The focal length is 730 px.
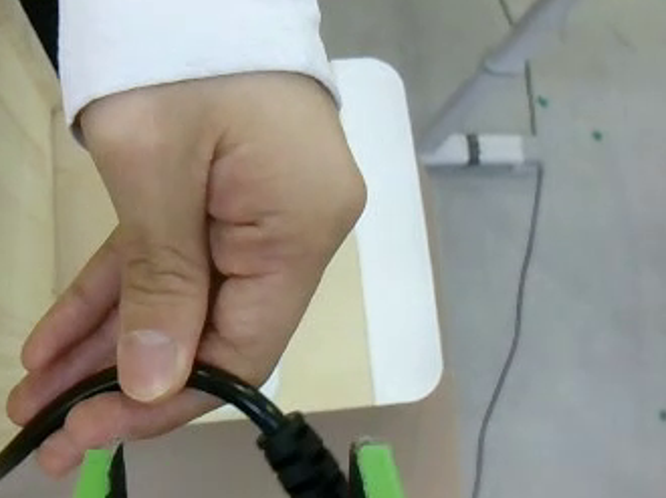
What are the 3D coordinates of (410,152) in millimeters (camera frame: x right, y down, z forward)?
(46, -56, 421)

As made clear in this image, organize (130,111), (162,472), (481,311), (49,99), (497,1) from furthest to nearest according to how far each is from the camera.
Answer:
(497,1) → (481,311) → (162,472) → (49,99) → (130,111)

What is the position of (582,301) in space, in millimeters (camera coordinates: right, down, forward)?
(511, 101, 1438)

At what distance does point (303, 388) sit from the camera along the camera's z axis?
1.276 ft

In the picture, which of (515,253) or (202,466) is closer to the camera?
(202,466)

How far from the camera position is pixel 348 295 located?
40.2 cm

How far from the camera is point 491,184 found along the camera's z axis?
145.4 centimetres

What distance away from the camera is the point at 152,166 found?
0.163 m

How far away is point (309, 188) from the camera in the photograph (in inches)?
6.74

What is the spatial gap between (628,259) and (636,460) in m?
0.417

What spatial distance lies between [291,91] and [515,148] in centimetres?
133.3

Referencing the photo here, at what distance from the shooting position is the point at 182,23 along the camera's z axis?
167mm

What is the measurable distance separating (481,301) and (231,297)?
4.184ft

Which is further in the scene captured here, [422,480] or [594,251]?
[594,251]

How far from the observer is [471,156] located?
4.677 ft

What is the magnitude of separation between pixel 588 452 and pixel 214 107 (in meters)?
1.408

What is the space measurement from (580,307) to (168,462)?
3.883 feet

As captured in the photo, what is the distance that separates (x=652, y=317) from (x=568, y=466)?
0.363m

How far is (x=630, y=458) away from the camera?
1.398 meters

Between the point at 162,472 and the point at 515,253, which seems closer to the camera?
the point at 162,472

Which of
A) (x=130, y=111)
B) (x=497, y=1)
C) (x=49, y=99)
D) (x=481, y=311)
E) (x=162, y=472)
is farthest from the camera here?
(x=497, y=1)

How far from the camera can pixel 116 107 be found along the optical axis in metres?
0.162

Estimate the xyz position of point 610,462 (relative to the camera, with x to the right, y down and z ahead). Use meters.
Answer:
(0.580, 0.424, 1.390)
